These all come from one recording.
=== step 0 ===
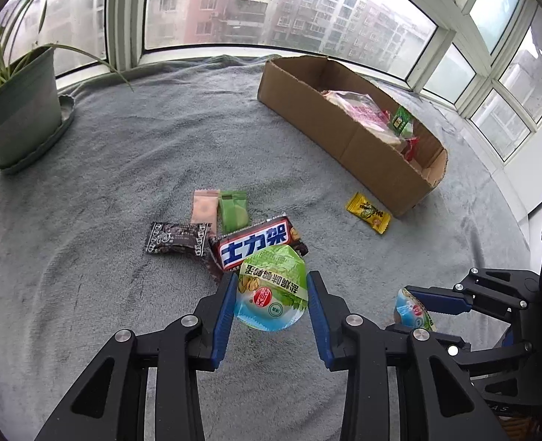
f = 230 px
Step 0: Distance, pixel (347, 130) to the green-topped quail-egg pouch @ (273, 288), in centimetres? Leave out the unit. 19.1
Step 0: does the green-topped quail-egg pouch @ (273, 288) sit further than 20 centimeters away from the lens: no
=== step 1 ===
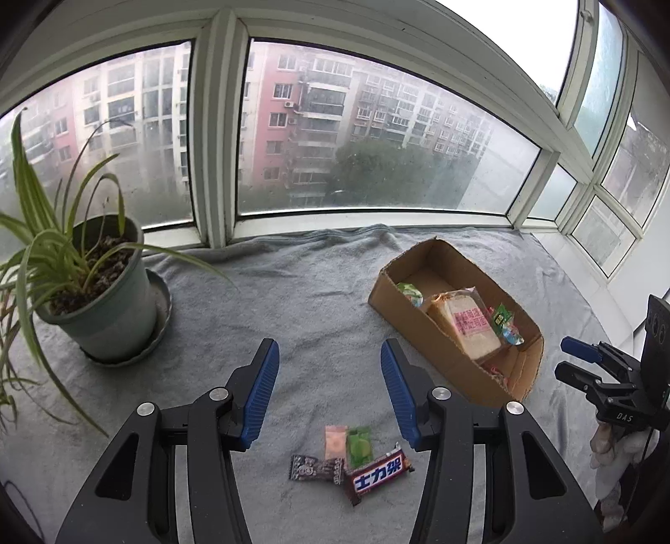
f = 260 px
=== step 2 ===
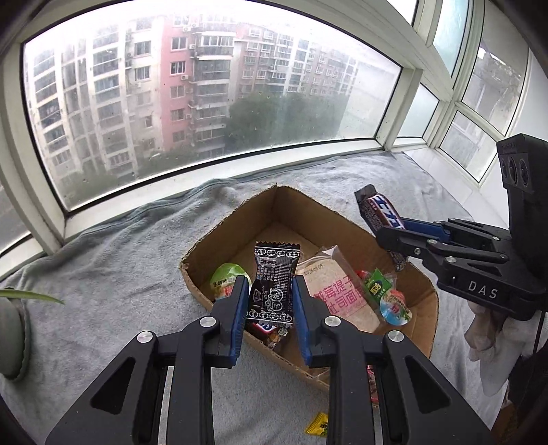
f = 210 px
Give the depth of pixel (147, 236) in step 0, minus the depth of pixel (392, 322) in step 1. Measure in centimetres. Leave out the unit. -17.9
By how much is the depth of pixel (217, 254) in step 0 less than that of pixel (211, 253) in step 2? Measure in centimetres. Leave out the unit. 6.0
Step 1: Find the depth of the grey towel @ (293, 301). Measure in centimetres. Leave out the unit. 33.7
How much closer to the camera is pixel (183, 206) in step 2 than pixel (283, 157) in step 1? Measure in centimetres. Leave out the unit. 6.3
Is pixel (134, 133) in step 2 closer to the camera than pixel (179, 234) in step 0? no
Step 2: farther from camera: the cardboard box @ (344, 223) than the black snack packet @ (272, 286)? yes
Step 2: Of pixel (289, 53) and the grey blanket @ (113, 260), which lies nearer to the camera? grey blanket @ (113, 260)
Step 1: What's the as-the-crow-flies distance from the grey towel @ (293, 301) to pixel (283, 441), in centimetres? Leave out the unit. 17.9
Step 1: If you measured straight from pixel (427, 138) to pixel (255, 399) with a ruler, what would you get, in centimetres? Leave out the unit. 50.8
